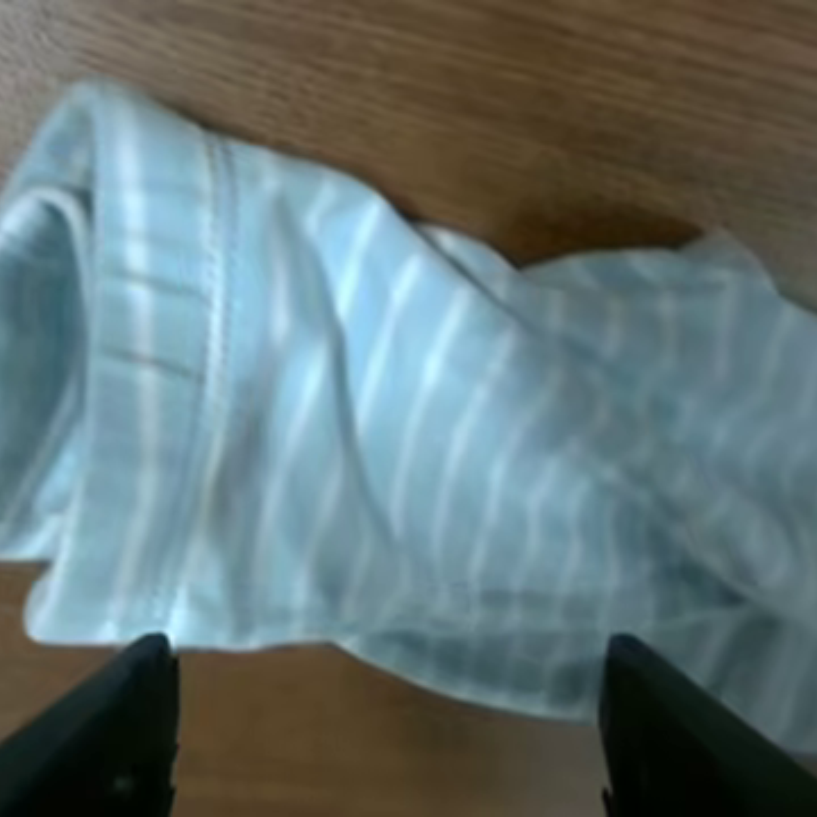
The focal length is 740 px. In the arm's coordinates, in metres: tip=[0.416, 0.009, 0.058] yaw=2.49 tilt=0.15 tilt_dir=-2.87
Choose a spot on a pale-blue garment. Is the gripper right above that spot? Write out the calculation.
Pale-blue garment: at (316, 432)
Where the gripper would land: (368, 500)
Error right in the image ≈ -0.009 m
Error up in the image ≈ 0.016 m
Image right, in the arm's axes = (cos(yaw), sin(yaw)) = (cos(2.49), sin(2.49)) = (-0.795, 0.606)
Image up, in the arm's axes = (-sin(yaw), cos(yaw)) = (-0.606, -0.795)
Move = error right × image right + error up × image up = -0.009 × (-0.795, 0.606) + 0.016 × (-0.606, -0.795) = (-0.003, -0.018) m
Goal = tip + move = (0.416, 0.009) + (-0.003, -0.018) = (0.413, -0.009) m
Distance to move = √((-0.003)² + (-0.018)²) = 0.018 m
Lined up (within 0.02 m)? 0.018 < 0.02, so yes
